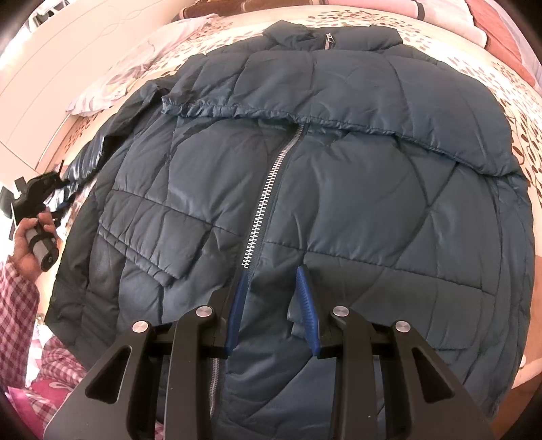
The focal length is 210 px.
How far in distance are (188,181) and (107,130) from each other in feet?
0.73

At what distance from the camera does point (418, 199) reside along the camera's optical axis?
11.5 cm

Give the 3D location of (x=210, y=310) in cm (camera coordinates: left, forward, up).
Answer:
(2.4, 7.8, -3.5)

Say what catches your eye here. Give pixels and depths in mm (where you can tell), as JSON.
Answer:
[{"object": "bed", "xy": [473, 67]}, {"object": "jacket", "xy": [305, 189], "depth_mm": 133}]

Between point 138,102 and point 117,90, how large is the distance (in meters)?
0.39

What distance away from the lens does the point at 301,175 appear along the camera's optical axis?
0.14 m

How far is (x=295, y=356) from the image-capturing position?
0.10 m

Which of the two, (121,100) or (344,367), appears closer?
(344,367)

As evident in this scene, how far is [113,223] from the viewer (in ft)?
0.54

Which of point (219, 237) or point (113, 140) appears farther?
point (113, 140)

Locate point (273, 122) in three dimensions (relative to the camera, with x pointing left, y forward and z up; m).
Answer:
(-0.004, 0.175, 0.090)

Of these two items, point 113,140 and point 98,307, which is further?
point 113,140

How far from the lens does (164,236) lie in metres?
0.14

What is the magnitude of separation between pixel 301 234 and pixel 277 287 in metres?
0.03

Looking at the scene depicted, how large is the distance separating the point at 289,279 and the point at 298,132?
0.12 m

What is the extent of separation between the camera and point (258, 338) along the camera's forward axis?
0.369 ft

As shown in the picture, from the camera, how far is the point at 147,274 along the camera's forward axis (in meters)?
0.14

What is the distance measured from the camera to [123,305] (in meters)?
0.14
